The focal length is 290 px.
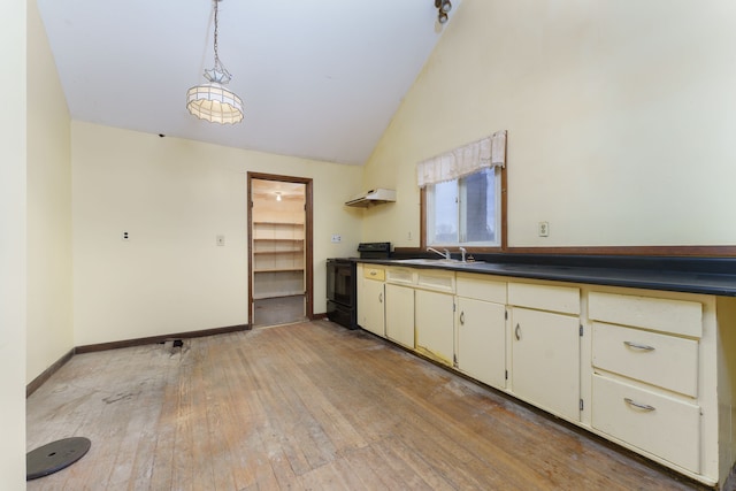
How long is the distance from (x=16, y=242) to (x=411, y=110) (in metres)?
3.51

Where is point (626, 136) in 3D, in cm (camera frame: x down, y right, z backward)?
(-68, 161, -179)

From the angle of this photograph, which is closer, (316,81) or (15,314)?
(15,314)

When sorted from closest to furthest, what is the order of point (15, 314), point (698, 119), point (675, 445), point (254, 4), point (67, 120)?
point (15, 314) → point (675, 445) → point (698, 119) → point (254, 4) → point (67, 120)

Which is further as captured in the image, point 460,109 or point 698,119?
point 460,109

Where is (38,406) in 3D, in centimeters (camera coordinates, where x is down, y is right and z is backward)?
(109, -223, -195)

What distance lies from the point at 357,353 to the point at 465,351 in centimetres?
110

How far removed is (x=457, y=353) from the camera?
7.55 feet

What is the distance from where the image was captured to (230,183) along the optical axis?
360 cm

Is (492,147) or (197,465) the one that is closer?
(197,465)

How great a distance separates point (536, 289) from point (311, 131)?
3.13 m

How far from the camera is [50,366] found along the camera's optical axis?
7.91 feet

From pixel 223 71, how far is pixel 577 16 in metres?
2.46

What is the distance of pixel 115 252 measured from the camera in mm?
3029

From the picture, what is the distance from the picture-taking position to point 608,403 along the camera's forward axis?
1463 mm

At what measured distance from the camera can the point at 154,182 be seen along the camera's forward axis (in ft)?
10.5

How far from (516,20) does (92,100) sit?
390 cm

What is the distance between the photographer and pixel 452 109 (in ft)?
9.78

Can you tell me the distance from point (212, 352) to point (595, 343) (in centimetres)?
317

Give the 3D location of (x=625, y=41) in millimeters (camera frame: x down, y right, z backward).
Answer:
(-1262, 1594, -1788)

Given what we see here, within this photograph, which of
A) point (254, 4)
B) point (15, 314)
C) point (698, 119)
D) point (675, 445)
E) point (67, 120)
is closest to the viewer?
point (15, 314)

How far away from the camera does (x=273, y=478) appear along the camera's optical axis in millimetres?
1331

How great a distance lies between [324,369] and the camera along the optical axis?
8.20 feet
